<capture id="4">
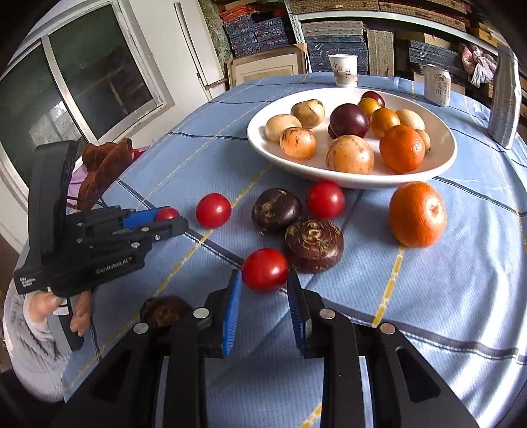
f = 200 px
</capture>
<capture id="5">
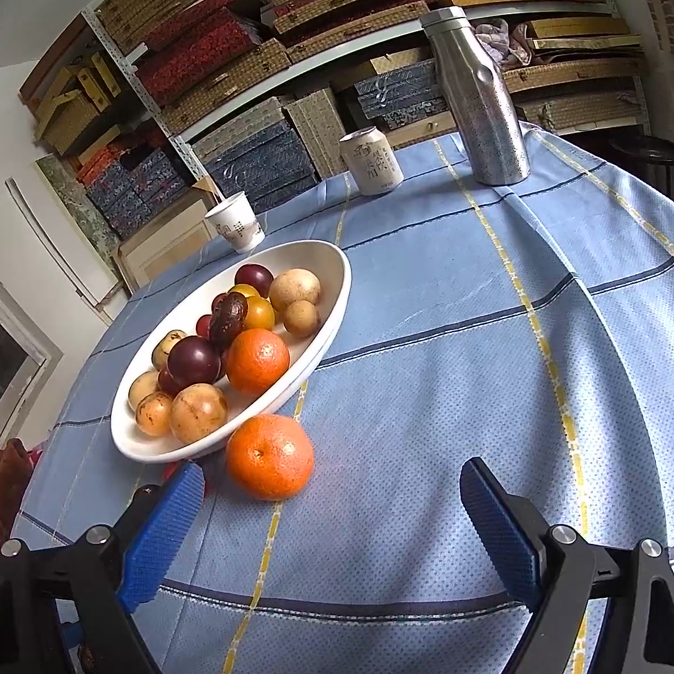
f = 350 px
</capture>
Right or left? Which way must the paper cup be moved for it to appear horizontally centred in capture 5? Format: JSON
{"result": "right"}

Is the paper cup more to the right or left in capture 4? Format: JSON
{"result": "right"}

